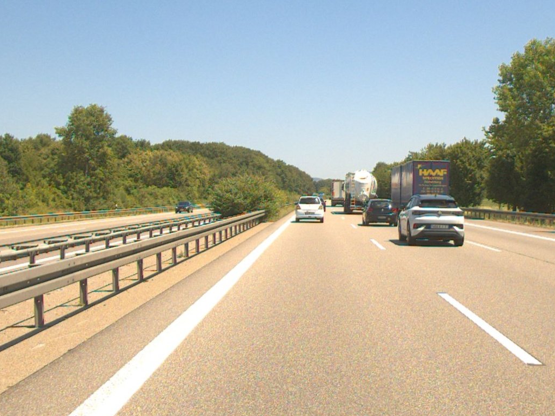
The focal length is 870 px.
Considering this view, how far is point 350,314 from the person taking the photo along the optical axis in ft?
37.3

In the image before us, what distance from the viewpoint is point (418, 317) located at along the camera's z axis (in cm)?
1107

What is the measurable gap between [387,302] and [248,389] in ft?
20.0

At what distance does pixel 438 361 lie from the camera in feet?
26.6

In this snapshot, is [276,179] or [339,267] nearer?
[339,267]

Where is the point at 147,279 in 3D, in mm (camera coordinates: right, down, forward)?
(-2426, 1262, 16570)

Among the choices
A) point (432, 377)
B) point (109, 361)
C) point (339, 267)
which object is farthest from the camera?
point (339, 267)

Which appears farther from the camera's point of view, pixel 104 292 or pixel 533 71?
pixel 533 71

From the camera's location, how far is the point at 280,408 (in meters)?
6.36

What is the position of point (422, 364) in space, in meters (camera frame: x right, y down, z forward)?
(1.35, 1.38, 8.05)

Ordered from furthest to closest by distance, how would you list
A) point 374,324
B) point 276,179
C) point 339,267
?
1. point 276,179
2. point 339,267
3. point 374,324

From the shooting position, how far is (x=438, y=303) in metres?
12.6

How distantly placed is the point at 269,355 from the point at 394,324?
2636mm

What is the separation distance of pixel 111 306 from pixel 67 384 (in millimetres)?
5228

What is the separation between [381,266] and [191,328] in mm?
9370

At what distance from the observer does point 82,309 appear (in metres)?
12.2

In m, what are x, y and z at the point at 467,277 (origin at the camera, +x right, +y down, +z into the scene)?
(3.69, 1.28, 16.78)

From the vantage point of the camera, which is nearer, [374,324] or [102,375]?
[102,375]

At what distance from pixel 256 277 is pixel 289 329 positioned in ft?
21.6

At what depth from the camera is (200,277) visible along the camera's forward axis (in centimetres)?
1659

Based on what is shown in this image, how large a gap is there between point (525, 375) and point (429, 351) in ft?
4.56

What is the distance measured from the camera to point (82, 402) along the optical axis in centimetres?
654

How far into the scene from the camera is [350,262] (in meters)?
20.2
